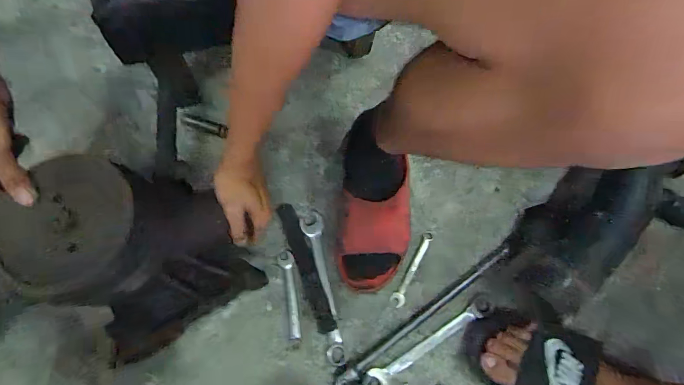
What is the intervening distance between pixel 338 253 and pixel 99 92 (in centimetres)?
48.8

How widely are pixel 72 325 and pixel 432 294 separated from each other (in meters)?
0.529

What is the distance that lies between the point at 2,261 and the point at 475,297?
587 mm

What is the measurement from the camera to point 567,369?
476 millimetres

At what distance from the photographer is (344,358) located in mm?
533

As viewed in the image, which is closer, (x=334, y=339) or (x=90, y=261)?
(x=90, y=261)

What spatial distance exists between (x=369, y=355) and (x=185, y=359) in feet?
0.872

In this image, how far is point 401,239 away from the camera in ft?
1.807

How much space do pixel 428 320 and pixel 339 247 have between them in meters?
0.173

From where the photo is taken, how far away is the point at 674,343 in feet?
1.717

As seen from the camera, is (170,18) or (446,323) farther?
(446,323)

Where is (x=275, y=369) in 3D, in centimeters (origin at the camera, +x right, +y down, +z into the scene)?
(-9.7, 25.6, 53.8)

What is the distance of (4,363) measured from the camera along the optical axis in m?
0.516

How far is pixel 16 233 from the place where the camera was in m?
0.393

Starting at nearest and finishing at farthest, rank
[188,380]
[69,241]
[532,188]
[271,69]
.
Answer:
[271,69], [69,241], [188,380], [532,188]

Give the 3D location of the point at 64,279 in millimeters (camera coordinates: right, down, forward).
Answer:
(-318, 100, 426)

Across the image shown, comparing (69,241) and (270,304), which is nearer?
(69,241)

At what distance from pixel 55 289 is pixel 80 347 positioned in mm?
169

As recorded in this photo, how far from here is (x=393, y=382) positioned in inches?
21.06

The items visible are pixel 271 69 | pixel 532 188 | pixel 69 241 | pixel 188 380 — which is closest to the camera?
pixel 271 69

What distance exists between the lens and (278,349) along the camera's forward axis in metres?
0.544

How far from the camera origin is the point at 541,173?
1.974ft

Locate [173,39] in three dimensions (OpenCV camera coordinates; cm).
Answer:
(-21.4, -19.5, 47.3)
